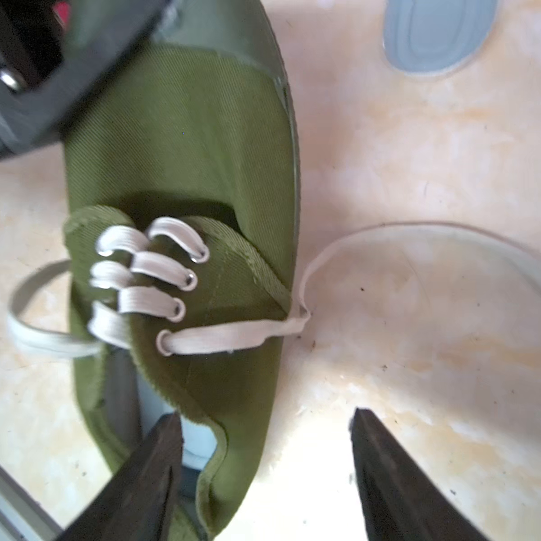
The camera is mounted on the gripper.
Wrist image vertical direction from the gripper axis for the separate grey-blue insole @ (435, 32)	Up
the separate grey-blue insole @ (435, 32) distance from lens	20.1 cm
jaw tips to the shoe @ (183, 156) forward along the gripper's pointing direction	8.0 cm
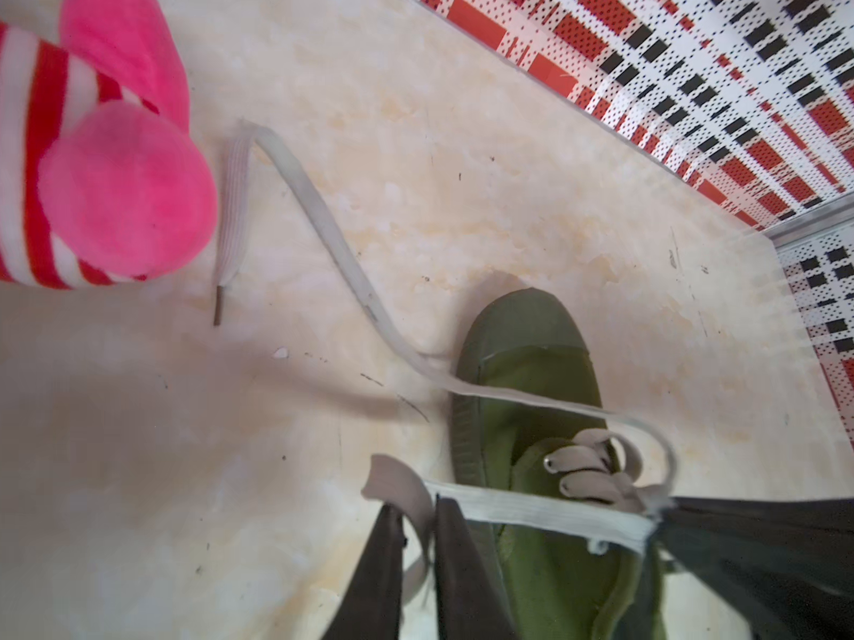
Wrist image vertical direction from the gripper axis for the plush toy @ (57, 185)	Up
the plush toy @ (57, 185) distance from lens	8.9 cm
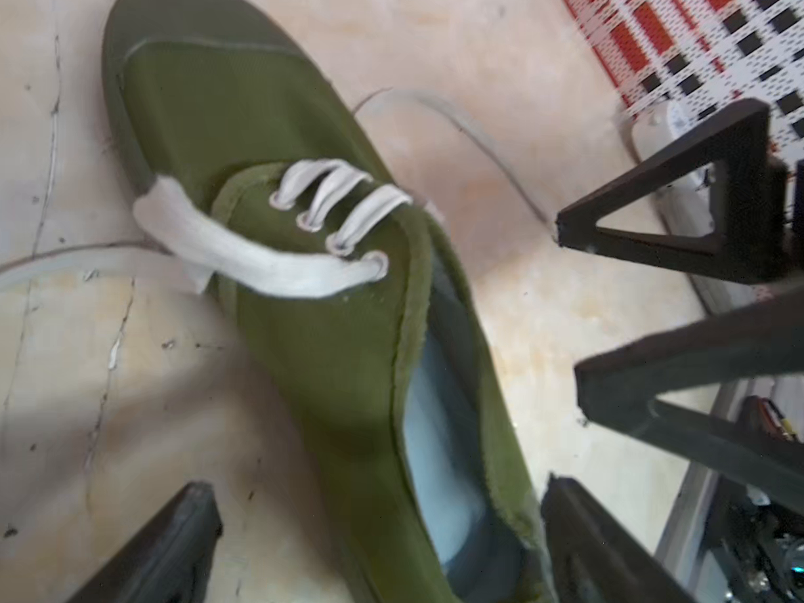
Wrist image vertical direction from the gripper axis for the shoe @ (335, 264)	Up
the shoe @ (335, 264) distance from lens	11.7 cm
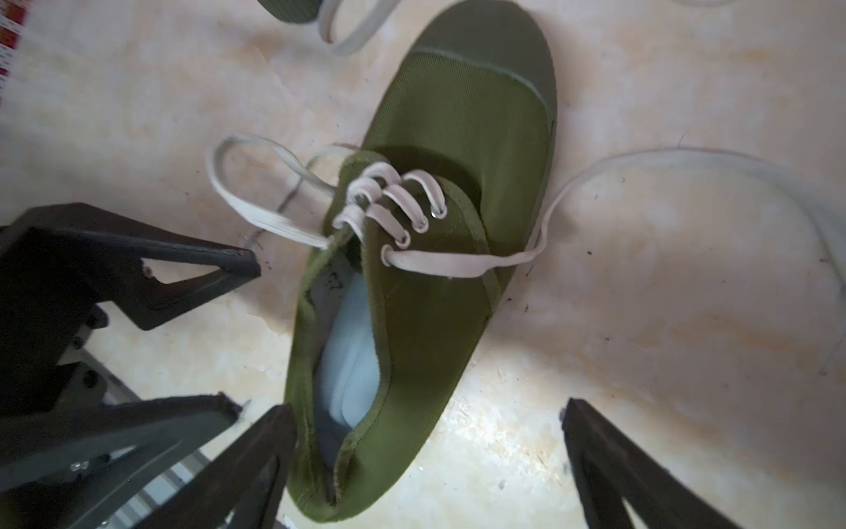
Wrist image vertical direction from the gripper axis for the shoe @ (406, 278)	Up
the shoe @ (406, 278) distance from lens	13.2 cm
